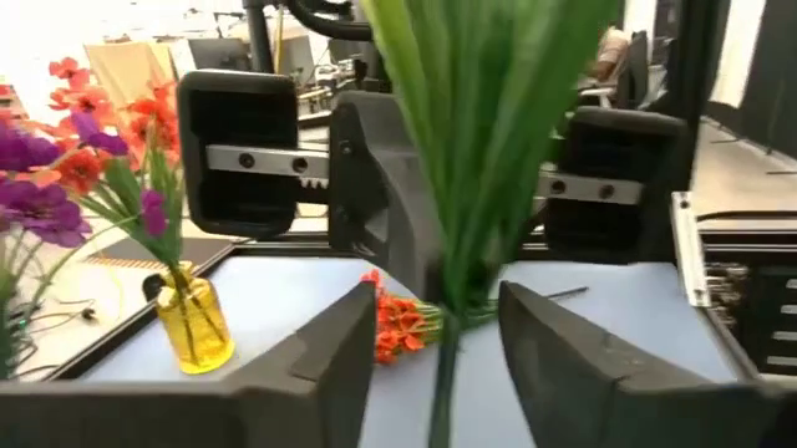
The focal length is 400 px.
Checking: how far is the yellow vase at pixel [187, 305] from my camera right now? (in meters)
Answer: 0.452
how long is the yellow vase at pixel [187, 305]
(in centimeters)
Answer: 11.6
